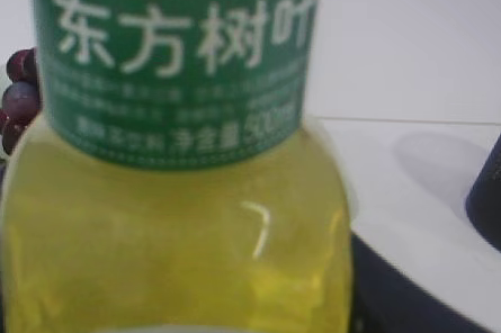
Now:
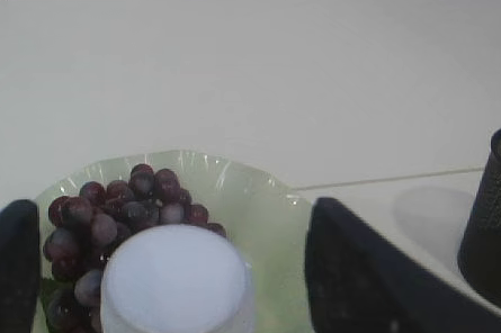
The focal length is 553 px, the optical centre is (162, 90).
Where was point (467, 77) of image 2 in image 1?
[476, 40]
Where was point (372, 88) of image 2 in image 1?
[376, 36]
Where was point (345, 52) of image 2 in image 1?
[349, 1]
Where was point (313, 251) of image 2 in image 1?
on the gripper
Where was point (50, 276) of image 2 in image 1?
out of view
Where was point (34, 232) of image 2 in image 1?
on the gripper
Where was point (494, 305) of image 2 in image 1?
out of view
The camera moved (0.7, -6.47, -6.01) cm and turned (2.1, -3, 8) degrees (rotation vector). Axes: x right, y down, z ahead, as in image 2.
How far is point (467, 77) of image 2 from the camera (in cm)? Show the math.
Same point in image 1: (476, 40)
Lens distortion: small
Corrected for the turn = (476, 40) rotated by (-2.1, 3, -8) degrees = (505, 13)
Parallax in y = 13 - 77 = -64 px
Pixels from centre = 13 - 90 = -77 px
Depth = (focal length * move down - pixels from centre * move ahead) / parallax = (553 * (-6.47) - (-77) * (-6.01)) / (-64) = (-3577.91 - 462.77) / (-64) = -4040.68 / (-64) = 63.1 cm
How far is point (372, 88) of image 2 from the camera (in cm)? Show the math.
Same point in image 1: (376, 36)
Lens distortion: small
Corrected for the turn = (376, 36) rotated by (-2.1, 3, -8) degrees = (401, 24)
Parallax in y = 24 - 88 = -64 px
Pixels from centre = 24 - 90 = -66 px
Depth = (focal length * move down - pixels from centre * move ahead) / parallax = (553 * (-6.47) - (-66) * (-6.01)) / (-64) = (-3577.91 - 396.66) / (-64) = -3974.57 / (-64) = 62.1 cm
